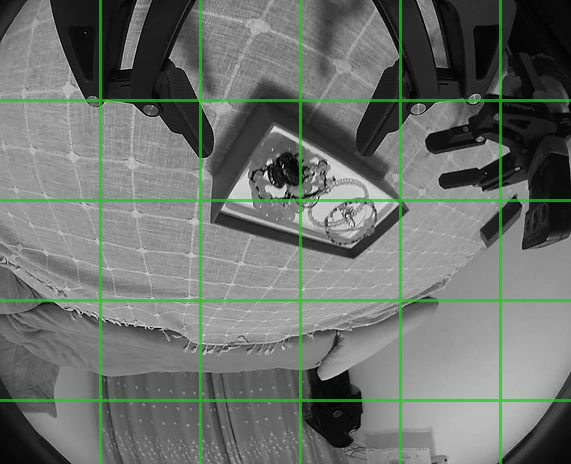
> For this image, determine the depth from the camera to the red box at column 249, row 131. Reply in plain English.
Maybe 5.9 inches.
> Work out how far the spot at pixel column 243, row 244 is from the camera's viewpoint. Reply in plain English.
About 11.2 inches.
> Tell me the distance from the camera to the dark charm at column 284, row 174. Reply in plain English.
Around 5.5 inches.
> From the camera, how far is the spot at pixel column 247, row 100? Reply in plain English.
Its depth is about 6.1 inches.
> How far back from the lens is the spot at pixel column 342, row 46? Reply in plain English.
I'd estimate 5.2 inches.
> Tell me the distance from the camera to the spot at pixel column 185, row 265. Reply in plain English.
Maybe 11.6 inches.
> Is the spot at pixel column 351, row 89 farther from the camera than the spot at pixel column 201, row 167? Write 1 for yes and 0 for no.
0
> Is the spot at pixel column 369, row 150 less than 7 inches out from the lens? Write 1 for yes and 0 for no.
1
